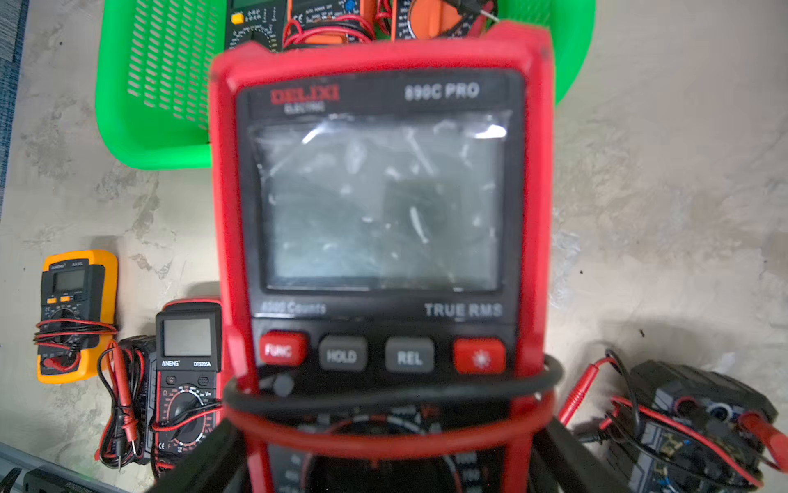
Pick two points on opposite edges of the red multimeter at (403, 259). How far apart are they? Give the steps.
True span ≈ 8.1 cm
Endpoints: (220, 263), (548, 256)
Span in pixels = √((548 − 220)² + (263 − 256)²) = 328 px
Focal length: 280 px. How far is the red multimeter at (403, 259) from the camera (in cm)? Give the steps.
Distance from the camera = focal length × true span ÷ span in pixels = 280 × 8.1 ÷ 328 = 6.9 cm
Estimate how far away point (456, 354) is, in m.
0.065
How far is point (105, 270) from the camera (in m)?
0.343
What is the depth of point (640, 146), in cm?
21.5
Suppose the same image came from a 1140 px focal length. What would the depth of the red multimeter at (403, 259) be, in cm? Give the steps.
Distance from the camera = focal length × true span ÷ span in pixels = 1140 × 8.1 ÷ 328 = 28.2 cm
